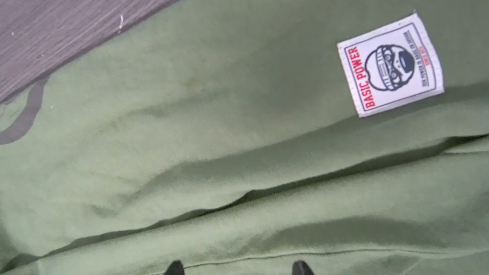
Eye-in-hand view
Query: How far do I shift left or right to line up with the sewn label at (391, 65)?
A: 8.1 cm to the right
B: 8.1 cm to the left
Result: A
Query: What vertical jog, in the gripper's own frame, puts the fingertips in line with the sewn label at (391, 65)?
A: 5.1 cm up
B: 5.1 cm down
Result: A
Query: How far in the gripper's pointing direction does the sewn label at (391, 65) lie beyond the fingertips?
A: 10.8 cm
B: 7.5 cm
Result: B
